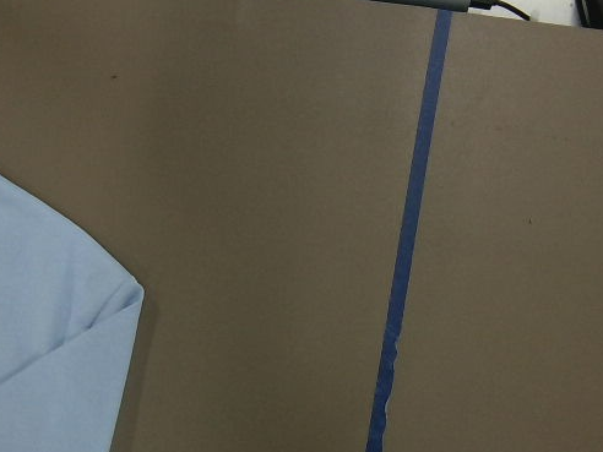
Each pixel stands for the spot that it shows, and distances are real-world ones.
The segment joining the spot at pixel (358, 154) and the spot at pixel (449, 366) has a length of 149 millimeters.
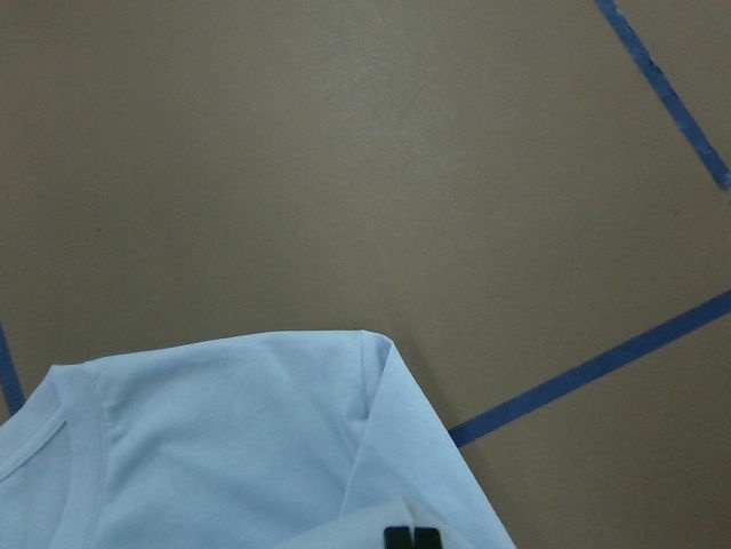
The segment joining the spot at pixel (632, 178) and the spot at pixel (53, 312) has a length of 329 millimeters.
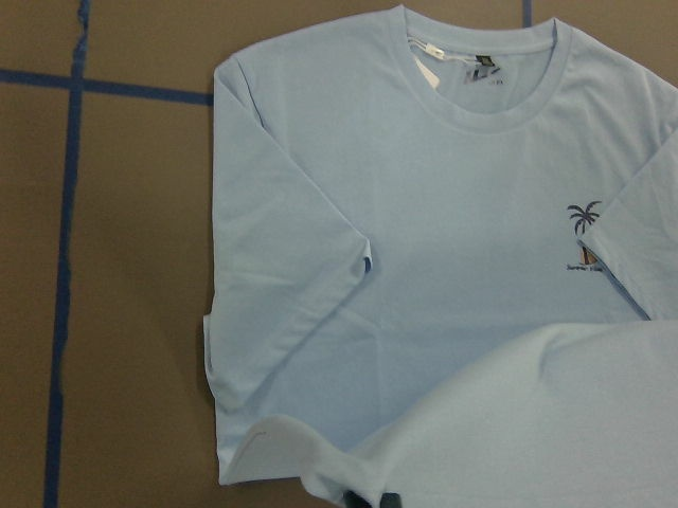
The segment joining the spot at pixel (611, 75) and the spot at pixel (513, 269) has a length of 234 millimeters.
